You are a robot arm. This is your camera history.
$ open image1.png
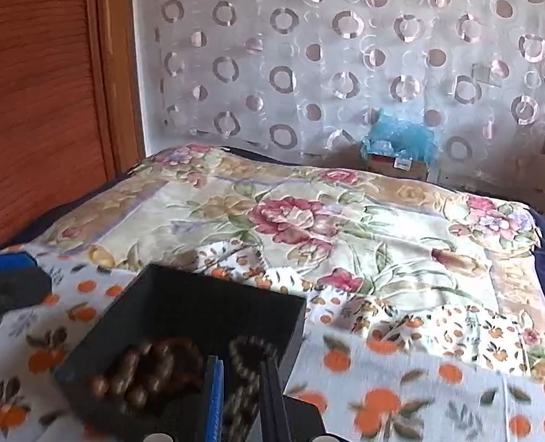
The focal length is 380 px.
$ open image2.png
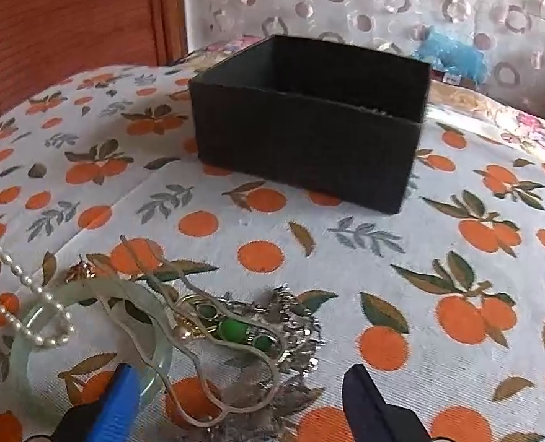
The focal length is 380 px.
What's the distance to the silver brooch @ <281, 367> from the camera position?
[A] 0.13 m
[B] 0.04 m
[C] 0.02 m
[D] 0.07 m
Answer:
[A] 0.13 m
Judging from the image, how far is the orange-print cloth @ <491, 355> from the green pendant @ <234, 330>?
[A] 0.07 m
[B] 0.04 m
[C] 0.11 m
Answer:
[C] 0.11 m
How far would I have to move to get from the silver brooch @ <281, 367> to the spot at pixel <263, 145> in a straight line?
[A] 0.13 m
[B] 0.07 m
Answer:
[A] 0.13 m
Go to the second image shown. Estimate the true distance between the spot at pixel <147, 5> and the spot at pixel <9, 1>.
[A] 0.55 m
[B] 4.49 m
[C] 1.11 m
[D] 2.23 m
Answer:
[A] 0.55 m
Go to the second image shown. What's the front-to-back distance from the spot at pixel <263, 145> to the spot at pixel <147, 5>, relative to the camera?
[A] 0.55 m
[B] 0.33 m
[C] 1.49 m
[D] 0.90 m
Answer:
[D] 0.90 m
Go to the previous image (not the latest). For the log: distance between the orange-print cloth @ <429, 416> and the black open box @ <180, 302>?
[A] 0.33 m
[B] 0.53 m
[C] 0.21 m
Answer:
[C] 0.21 m
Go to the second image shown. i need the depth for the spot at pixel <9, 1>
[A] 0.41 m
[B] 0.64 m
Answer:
[B] 0.64 m
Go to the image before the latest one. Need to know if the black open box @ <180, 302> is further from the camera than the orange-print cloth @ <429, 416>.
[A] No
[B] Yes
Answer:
[B] Yes
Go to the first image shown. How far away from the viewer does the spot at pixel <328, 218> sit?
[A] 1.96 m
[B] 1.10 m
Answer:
[B] 1.10 m
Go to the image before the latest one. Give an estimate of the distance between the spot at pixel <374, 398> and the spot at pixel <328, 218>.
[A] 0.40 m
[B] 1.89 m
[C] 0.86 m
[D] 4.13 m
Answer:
[C] 0.86 m
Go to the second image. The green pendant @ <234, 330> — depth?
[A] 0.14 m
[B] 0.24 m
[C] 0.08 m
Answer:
[A] 0.14 m
